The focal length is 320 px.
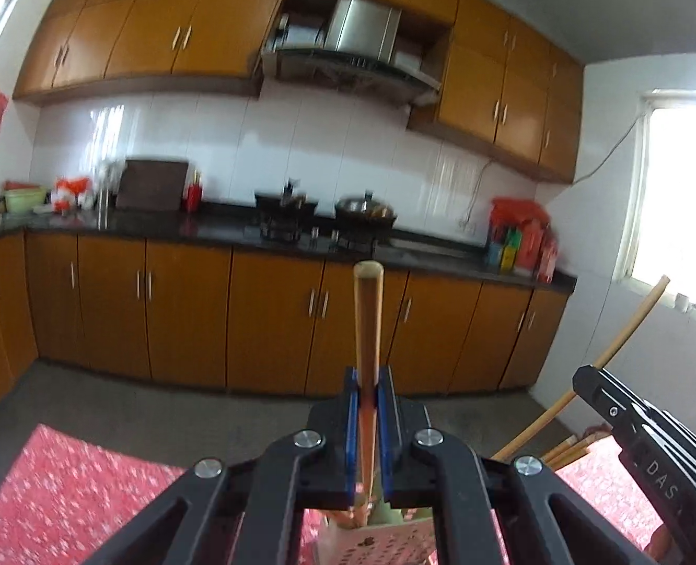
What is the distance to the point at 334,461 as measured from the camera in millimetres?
70

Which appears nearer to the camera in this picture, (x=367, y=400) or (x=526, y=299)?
(x=367, y=400)

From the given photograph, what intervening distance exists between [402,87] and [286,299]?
1.151 meters

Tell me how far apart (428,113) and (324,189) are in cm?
71.5

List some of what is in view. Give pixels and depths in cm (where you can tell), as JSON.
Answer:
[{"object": "wooden chopstick", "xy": [368, 322]}, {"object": "perforated utensil holder", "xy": [373, 552], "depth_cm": 20.9}, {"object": "red floral tablecloth", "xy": [70, 500]}]

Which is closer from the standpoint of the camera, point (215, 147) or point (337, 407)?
point (337, 407)

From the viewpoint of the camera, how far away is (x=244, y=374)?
137.1cm

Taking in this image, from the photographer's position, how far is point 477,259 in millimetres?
1954

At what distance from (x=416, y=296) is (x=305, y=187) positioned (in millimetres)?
864

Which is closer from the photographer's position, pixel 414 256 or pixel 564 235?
pixel 414 256

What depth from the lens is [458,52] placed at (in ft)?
4.297

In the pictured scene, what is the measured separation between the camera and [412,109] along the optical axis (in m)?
1.689

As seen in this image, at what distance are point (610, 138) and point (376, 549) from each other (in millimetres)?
2307

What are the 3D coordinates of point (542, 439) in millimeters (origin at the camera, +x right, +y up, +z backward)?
(1092, -883, -1408)

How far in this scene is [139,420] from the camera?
3.510 feet

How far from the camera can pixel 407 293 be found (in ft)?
4.662

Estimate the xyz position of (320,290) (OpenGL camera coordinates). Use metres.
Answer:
(-0.114, -0.031, -1.327)

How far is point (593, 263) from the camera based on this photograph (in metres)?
1.531
